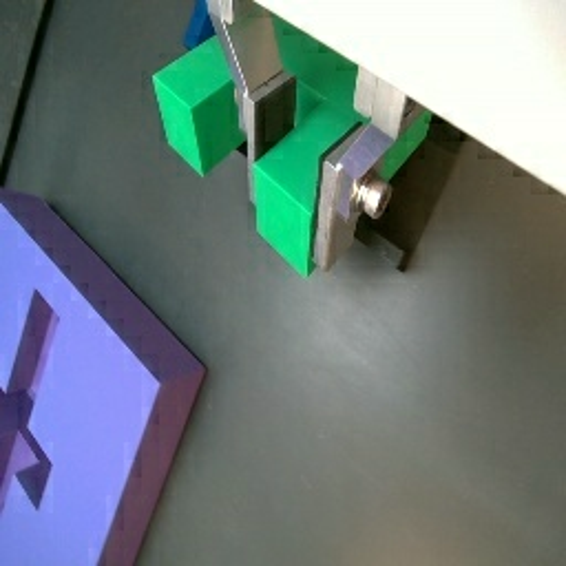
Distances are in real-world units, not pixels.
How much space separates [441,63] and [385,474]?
19.4cm

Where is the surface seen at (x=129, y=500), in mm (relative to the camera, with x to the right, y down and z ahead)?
(-103, 114, 241)

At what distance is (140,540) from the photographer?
0.284 m

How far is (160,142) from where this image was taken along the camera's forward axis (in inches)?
11.34

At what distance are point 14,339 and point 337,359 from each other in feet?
0.841

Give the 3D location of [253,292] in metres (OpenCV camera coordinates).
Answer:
(-0.017, 0.004, 0.252)

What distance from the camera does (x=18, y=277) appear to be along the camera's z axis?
0.276 metres

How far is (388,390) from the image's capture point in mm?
214

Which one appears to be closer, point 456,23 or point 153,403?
point 456,23

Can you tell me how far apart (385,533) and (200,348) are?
0.160m

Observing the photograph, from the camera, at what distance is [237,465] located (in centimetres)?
25.5

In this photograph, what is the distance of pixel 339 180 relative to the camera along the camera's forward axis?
0.383 ft

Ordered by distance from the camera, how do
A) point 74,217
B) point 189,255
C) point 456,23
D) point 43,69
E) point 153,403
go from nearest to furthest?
point 456,23 → point 153,403 → point 189,255 → point 74,217 → point 43,69

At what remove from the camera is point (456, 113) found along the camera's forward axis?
0.223 ft

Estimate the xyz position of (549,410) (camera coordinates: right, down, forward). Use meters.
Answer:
(0.144, 0.049, 0.181)

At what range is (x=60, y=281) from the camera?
0.837 ft

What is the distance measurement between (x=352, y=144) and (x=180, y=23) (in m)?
0.231

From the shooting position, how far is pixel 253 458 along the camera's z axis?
0.820ft

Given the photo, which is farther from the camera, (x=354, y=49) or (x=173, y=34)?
(x=173, y=34)

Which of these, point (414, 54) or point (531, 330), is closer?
point (414, 54)

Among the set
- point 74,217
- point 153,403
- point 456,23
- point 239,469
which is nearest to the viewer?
point 456,23

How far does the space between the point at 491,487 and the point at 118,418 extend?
0.754 ft

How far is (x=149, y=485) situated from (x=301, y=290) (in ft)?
0.524
